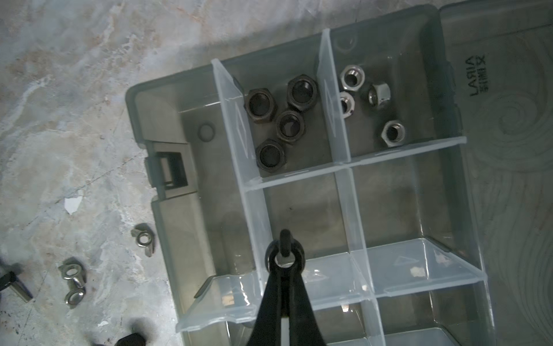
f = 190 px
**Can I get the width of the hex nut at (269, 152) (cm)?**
Approx. 2.4 cm.

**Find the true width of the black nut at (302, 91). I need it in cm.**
Approx. 2.4 cm.

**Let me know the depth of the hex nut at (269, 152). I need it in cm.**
Approx. 15.8 cm.

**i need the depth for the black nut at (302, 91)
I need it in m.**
Approx. 0.154 m.

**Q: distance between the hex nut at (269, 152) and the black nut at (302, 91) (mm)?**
Approx. 51 mm.

